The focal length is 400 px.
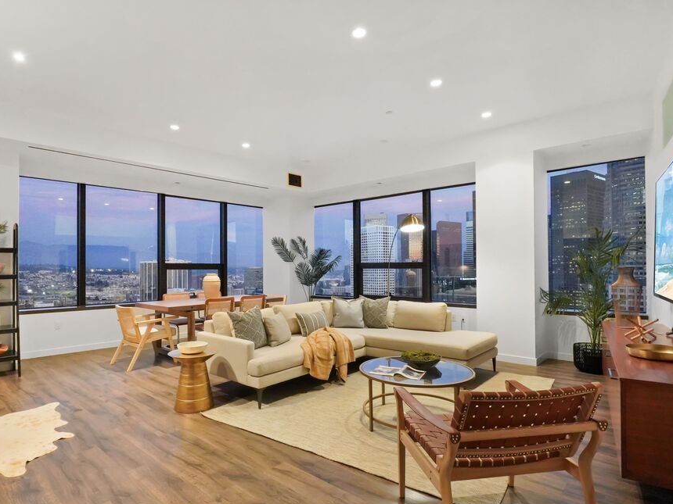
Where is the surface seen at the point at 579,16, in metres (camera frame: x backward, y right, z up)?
(-3.19, 1.83, 1.78)

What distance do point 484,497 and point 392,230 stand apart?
221 inches

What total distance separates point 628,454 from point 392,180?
5510mm

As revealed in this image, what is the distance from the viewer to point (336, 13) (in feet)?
10.0

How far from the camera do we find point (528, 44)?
11.7 ft

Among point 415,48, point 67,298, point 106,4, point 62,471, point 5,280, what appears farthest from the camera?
point 67,298

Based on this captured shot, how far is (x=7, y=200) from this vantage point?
193 inches

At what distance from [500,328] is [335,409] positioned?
304 centimetres

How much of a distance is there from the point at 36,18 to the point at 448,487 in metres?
4.18

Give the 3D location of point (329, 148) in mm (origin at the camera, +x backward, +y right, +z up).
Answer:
(-6614, -137, 1700)

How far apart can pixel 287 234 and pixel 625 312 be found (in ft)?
19.7

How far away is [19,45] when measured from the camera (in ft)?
11.0

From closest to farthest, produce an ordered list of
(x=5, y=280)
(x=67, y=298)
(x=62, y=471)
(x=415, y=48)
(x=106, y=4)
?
(x=62, y=471) → (x=106, y=4) → (x=415, y=48) → (x=5, y=280) → (x=67, y=298)

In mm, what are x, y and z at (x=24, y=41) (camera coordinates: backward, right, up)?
(-3290, -2642, 1787)

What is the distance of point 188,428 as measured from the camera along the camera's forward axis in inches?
123

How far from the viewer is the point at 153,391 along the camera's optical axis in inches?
160

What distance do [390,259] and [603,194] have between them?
3357mm

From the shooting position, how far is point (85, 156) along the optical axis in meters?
5.31

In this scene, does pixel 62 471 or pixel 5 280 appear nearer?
pixel 62 471

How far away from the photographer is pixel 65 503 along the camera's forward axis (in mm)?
2103

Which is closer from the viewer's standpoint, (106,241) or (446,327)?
(446,327)

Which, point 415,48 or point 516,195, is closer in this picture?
point 415,48

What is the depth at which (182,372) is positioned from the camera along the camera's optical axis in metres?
3.57
